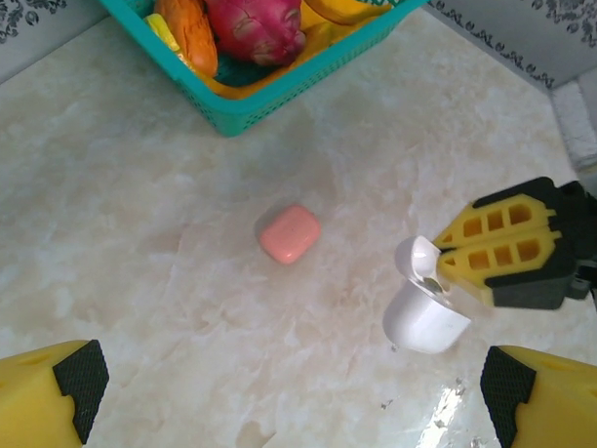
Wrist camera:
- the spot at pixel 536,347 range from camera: 41 centimetres.
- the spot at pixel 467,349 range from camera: 39 centimetres.
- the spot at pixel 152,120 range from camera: 41 centimetres.
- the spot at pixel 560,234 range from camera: 17 centimetres.
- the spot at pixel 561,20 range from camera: 55 centimetres.
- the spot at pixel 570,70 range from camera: 58 centimetres.
